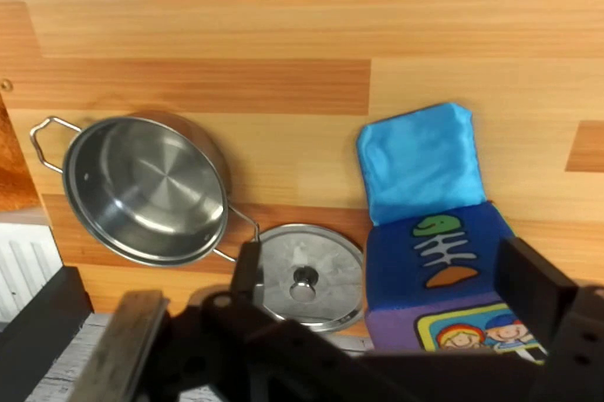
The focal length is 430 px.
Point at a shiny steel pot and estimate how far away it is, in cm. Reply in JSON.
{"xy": [146, 182], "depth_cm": 28.9}
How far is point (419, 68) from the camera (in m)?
0.237
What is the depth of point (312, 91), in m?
0.252
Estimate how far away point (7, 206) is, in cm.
33.4
